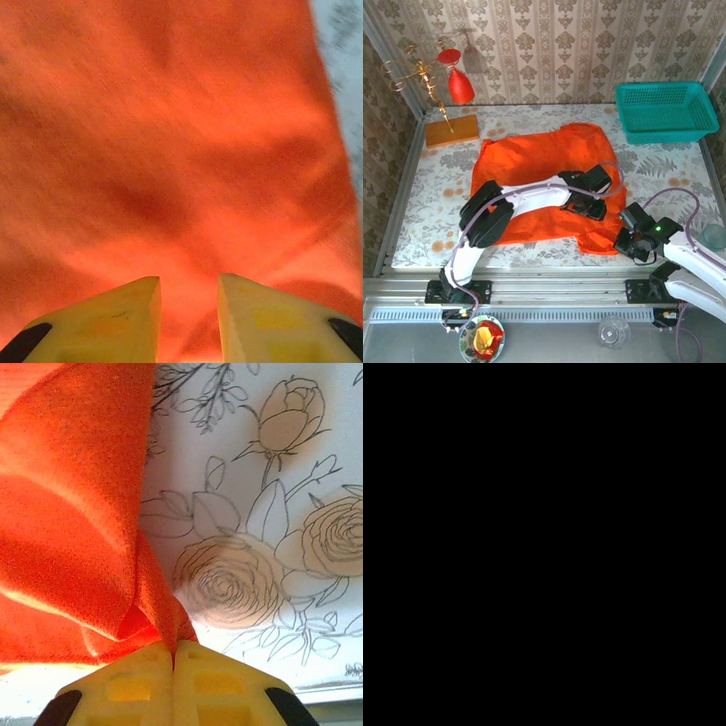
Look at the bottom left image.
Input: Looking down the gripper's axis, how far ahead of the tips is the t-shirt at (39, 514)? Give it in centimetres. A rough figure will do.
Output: 3 cm
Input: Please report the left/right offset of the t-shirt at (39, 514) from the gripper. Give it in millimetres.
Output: 47 mm to the left
